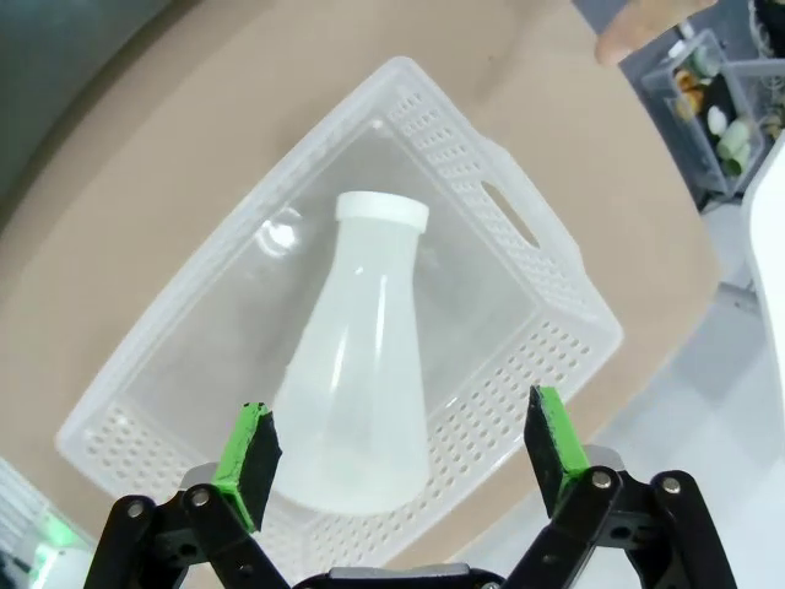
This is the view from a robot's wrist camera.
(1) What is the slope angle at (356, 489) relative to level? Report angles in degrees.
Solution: 20
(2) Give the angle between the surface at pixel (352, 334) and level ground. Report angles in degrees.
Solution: 25
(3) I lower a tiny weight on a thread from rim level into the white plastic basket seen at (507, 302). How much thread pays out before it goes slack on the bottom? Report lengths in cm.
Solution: 7.5
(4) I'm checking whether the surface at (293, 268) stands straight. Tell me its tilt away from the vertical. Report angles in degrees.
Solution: 90
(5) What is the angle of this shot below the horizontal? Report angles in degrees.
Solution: 73
